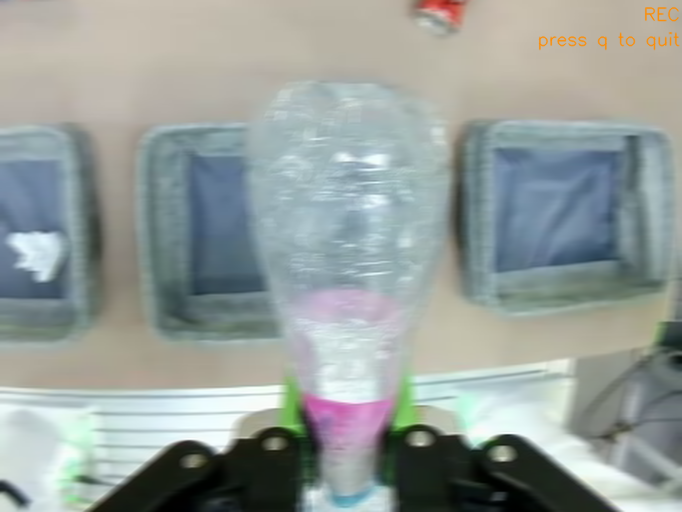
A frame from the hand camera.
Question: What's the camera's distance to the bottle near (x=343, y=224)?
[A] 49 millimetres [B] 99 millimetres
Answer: B

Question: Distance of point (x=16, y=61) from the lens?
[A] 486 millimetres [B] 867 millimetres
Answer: A

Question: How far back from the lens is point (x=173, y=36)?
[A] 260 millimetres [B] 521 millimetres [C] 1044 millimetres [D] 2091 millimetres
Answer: B

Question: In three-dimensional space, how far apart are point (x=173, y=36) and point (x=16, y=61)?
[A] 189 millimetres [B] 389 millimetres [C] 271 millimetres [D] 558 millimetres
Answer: A

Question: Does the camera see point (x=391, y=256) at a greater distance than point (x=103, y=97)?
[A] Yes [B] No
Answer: B

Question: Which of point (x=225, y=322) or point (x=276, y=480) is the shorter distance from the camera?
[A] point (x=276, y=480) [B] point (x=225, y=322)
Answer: A

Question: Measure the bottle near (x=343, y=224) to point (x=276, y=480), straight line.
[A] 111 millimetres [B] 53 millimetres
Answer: B

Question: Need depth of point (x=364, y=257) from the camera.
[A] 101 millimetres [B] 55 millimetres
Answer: A

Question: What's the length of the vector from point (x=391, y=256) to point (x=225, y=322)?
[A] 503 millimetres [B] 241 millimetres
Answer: A

